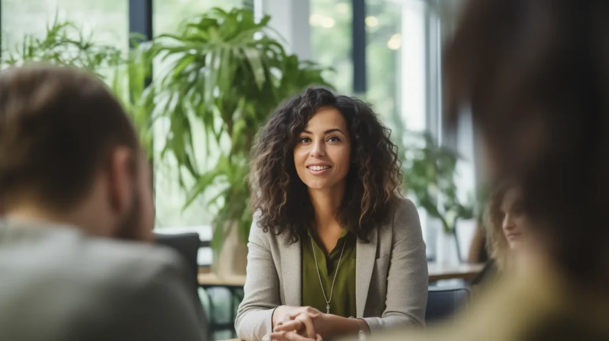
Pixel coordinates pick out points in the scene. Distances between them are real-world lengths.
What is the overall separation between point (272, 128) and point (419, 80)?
5.08m

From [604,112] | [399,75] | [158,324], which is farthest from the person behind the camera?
[399,75]

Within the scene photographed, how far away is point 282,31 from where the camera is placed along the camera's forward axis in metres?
5.58

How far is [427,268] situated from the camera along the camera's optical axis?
7.49 feet

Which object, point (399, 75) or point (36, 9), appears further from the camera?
point (399, 75)

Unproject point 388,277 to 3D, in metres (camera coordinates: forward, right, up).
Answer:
(2.25, 0.28, -0.35)

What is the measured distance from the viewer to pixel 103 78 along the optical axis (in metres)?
3.15

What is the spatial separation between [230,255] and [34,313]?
2686mm

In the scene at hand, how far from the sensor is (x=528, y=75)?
55cm

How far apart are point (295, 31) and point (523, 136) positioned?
516 cm

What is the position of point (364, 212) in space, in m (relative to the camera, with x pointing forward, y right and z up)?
(2.29, 0.20, -0.14)

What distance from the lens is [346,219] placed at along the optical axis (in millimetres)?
2338

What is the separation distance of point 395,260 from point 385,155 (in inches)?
15.2

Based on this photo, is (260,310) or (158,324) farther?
(260,310)

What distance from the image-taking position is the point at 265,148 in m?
2.46

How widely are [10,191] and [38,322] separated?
219mm

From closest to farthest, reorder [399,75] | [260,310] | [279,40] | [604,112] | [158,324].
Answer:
[604,112], [158,324], [260,310], [279,40], [399,75]

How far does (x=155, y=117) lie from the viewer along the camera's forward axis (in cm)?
350

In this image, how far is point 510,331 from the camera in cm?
54

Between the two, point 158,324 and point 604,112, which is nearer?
point 604,112

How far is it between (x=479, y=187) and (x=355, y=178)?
1787 millimetres

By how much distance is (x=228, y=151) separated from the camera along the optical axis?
12.1 ft

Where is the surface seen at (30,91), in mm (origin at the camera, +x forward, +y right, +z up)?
(887, -353, 102)
